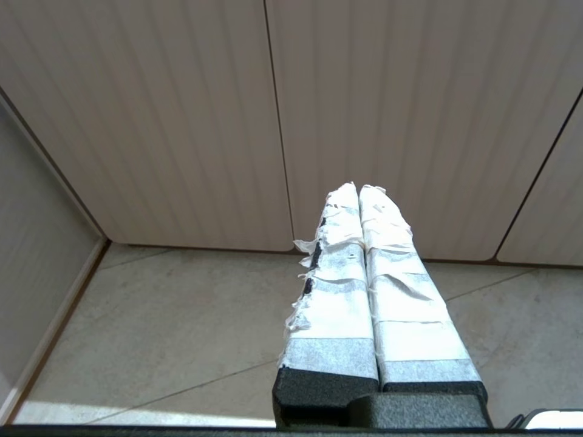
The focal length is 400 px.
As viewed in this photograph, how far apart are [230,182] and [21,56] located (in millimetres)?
350

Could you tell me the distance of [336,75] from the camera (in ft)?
1.79

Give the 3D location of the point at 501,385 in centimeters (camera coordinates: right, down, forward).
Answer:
(39.2, 31.1, 69.9)

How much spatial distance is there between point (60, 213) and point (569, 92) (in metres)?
0.93

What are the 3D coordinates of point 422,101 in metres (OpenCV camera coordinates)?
(0.189, -0.169, 0.557)

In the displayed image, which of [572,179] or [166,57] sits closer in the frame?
[166,57]

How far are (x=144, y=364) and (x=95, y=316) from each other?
171mm

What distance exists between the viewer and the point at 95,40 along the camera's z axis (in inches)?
22.06

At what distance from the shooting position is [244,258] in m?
0.94

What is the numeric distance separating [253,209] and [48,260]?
0.42 metres

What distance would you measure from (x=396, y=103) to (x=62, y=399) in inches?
31.11

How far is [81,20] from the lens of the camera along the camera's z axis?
0.54 m

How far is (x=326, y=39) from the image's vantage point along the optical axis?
0.51 metres

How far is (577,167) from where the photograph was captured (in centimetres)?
60.4

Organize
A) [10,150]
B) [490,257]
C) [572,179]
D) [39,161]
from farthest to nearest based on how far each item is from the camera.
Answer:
1. [490,257]
2. [39,161]
3. [10,150]
4. [572,179]

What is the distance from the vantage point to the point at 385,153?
639 mm

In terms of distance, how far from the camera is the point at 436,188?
68.3 cm

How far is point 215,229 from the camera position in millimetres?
855

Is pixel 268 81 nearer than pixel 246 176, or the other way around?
pixel 268 81

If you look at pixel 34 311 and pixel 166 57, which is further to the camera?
pixel 34 311

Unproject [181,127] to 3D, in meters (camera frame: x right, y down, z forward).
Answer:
(-0.174, -0.145, 0.654)

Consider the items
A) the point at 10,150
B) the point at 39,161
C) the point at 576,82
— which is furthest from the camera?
the point at 39,161

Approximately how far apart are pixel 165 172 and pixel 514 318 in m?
0.75
